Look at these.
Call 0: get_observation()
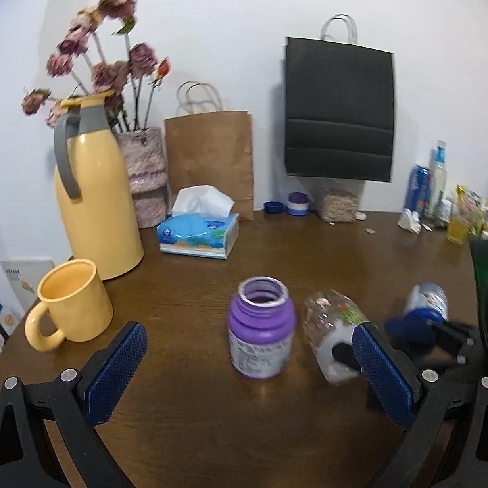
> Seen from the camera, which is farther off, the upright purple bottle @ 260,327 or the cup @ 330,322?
Probably the cup.
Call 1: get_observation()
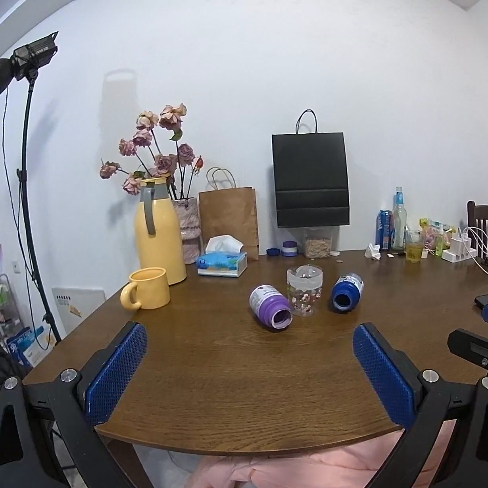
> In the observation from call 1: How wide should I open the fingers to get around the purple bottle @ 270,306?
About 6.6 centimetres across.
